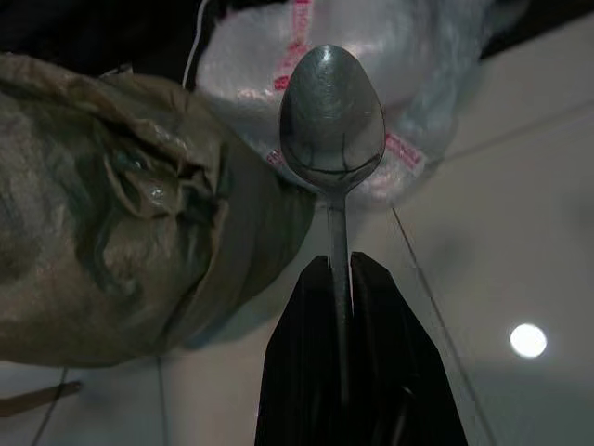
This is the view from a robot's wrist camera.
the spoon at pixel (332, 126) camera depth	132mm.
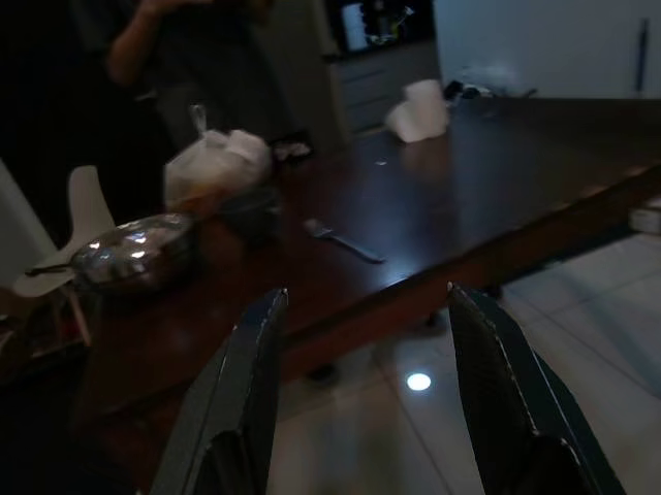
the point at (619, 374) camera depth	1071mm.
